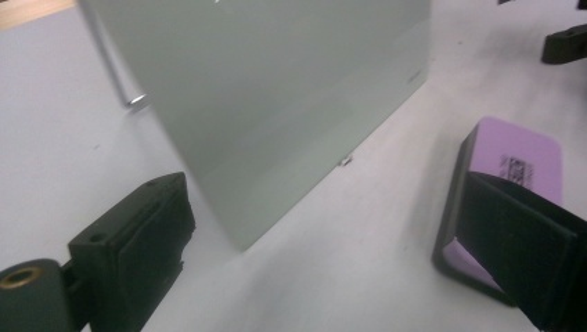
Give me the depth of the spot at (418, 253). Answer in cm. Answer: Depth: 17.2 cm.
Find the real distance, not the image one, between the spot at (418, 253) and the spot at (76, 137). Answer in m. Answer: I get 0.236 m.
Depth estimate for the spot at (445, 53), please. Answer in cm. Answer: 28.8 cm, roughly.
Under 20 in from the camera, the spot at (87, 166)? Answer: yep
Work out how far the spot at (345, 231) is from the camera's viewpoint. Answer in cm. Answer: It's roughly 17.7 cm from the lens.
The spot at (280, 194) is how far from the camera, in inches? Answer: 6.7 in from the camera.
